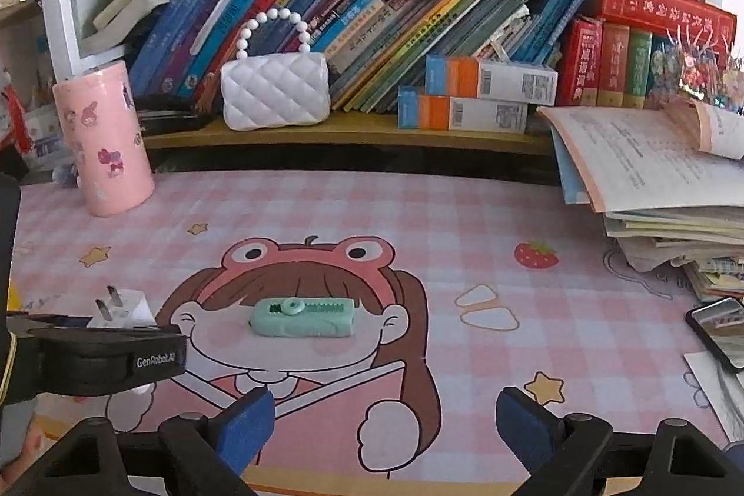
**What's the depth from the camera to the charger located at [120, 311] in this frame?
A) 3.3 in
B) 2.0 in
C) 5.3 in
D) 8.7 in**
D

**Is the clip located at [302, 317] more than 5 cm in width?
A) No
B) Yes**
A

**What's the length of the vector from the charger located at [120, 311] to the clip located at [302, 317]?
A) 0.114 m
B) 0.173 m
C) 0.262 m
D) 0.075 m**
A

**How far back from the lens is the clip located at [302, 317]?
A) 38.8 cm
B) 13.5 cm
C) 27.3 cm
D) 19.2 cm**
C

